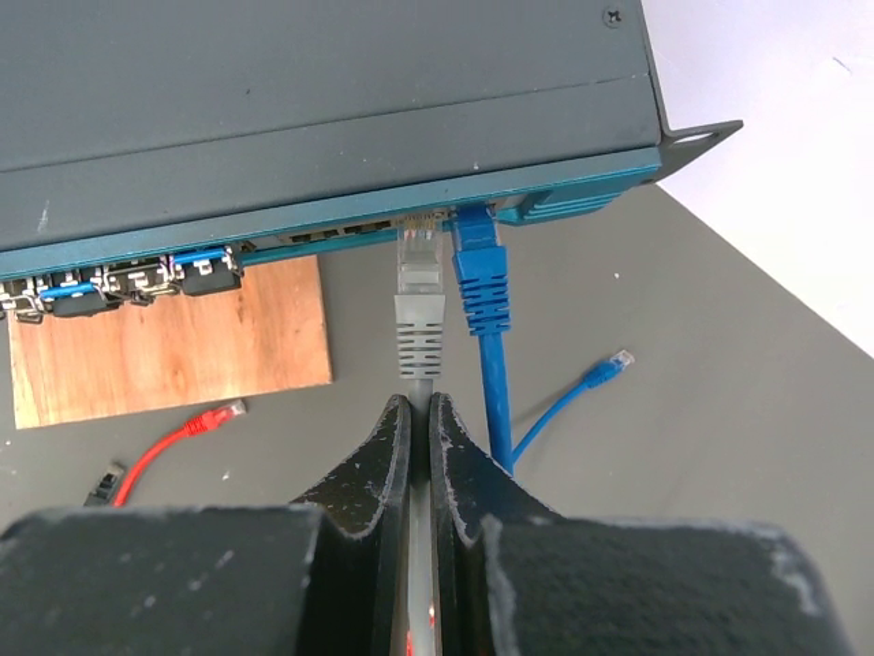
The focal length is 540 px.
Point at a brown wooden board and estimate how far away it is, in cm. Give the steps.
Pixel: (250, 340)
Endpoints: (11, 367), (324, 319)
Size in pixels = sqrt((324 - 11)**2 + (367 - 319)**2) = 317 px
Physical size ~ 22.5 cm
Distance from the camera = focal length * physical size / size in pixels = 540 * 22.5 / 317 = 38.3 cm
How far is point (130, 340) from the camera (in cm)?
38.8
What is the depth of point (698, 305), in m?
0.445
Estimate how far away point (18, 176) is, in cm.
10.7
